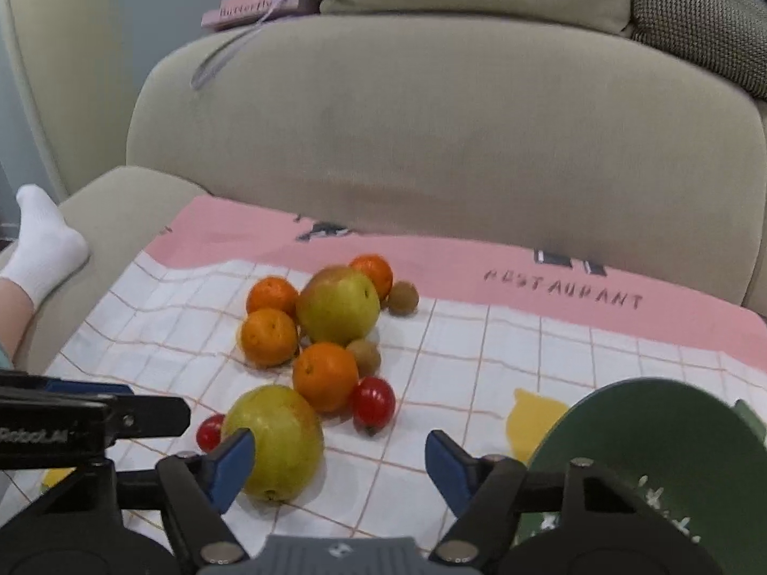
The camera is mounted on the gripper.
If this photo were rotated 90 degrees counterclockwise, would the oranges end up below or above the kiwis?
Below

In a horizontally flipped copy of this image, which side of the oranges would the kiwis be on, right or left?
Left

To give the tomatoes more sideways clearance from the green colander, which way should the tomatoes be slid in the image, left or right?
Left

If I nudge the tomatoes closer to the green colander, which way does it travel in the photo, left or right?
Right

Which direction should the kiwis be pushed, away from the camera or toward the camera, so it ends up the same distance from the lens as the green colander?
Toward the camera

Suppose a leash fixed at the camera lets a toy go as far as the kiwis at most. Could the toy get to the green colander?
Yes

